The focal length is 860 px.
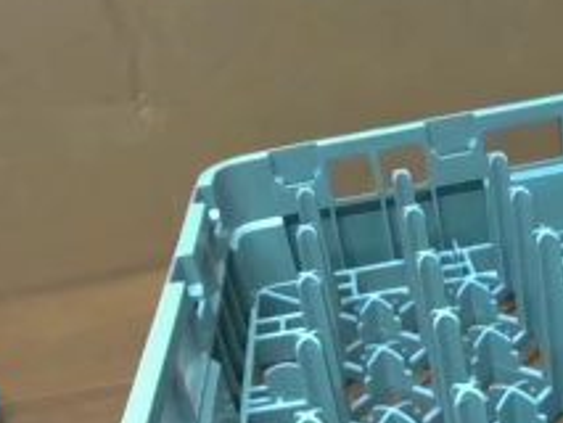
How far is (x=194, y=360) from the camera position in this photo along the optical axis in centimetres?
35.9

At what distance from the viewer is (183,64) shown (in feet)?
1.964

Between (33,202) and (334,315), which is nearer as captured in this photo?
(334,315)

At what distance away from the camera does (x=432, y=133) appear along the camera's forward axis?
511 millimetres

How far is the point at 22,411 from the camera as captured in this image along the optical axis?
0.504 m

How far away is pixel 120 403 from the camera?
489 millimetres

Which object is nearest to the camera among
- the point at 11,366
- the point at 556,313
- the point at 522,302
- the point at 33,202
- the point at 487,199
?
the point at 556,313

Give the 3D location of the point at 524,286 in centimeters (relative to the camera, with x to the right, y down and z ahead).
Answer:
(13.3, 4.1, 45.7)

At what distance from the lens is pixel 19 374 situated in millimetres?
547

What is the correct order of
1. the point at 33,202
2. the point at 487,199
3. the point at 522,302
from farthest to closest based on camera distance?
the point at 33,202 → the point at 487,199 → the point at 522,302

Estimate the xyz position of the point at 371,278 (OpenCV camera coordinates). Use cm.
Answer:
(5.6, 4.2, 52.1)

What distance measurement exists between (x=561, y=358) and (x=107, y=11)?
14.69 inches

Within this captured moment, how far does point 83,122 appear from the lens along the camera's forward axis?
61.9cm

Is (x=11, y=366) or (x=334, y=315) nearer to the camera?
(x=334, y=315)

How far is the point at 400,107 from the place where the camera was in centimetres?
59.9

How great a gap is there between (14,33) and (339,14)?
218 millimetres

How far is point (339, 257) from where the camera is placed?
1.733 feet

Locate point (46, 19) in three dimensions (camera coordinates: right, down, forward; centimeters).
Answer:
(-15.5, -12.6, 59.3)

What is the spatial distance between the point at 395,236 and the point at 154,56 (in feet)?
0.686

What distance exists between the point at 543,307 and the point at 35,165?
0.390 meters

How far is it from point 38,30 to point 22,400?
24.6 cm

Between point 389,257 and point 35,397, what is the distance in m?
0.229
